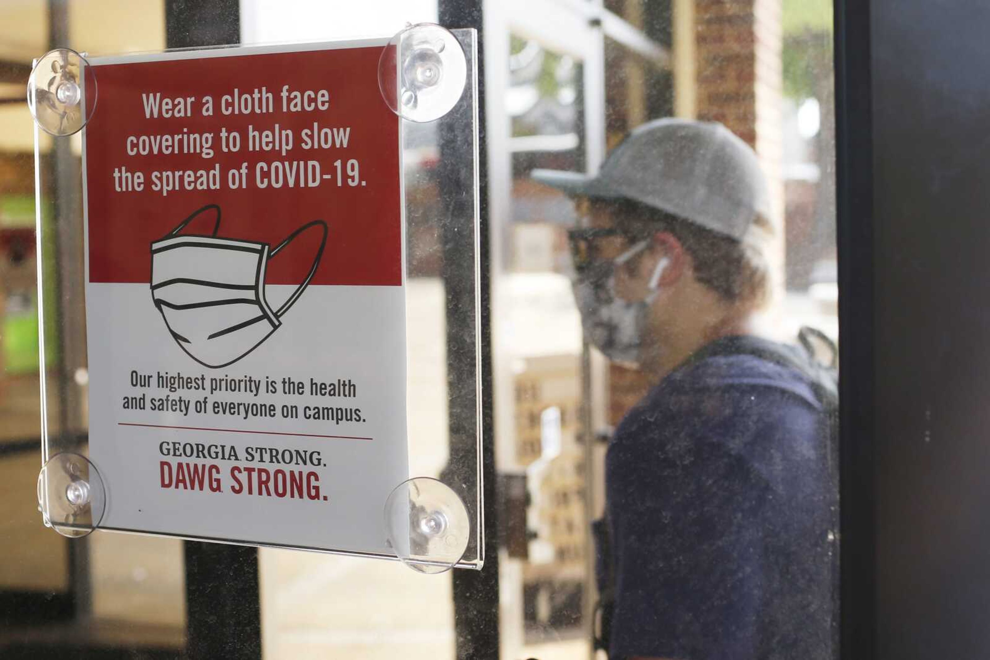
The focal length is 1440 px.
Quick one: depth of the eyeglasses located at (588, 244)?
5.5 ft
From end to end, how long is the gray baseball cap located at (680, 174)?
0.9 ft
